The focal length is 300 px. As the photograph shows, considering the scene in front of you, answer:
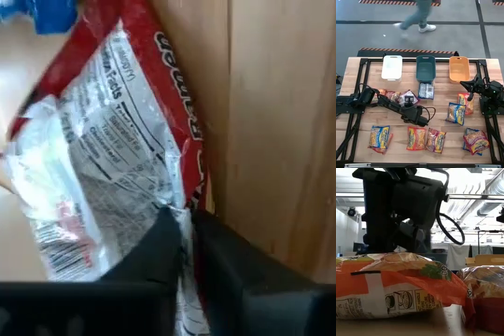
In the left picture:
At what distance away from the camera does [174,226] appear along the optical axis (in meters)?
0.089

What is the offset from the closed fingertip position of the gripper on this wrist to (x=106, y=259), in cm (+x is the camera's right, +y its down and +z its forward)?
(-3.2, 1.6, 0.6)

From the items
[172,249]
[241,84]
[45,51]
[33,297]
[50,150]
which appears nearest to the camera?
[33,297]

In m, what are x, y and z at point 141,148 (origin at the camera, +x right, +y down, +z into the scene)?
(-0.009, -0.007, 0.105)

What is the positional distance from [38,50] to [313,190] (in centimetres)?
14.7

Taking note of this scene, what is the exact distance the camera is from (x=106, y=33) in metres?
0.106

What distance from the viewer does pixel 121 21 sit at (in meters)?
0.102

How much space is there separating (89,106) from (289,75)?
6.7cm

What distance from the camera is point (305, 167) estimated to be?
0.094 metres

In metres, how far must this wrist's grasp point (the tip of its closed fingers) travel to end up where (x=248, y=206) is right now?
0.023

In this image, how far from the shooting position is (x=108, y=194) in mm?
113

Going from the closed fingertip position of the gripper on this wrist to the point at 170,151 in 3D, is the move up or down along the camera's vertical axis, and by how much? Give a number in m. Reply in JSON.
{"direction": "up", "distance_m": 0.025}

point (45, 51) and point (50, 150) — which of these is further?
point (45, 51)

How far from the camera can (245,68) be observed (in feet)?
0.307

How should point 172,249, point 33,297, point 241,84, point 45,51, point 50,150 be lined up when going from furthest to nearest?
point 45,51 → point 50,150 → point 241,84 → point 172,249 → point 33,297

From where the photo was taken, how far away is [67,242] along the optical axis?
12.8 cm

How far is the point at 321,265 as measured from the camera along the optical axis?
0.342ft

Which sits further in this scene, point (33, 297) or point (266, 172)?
point (266, 172)

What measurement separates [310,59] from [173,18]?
0.047m

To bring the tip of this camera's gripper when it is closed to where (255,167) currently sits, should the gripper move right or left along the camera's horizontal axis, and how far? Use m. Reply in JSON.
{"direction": "right", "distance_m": 0.022}

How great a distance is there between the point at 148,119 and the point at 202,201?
1.27 inches

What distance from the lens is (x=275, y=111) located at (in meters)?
0.093

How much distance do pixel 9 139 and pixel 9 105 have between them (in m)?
0.084

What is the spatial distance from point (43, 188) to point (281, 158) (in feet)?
0.309

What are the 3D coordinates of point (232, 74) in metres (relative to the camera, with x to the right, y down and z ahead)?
(0.021, -0.030, 0.097)

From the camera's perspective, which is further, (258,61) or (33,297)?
(258,61)

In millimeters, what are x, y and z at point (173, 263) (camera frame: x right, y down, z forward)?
(1, 21, 67)
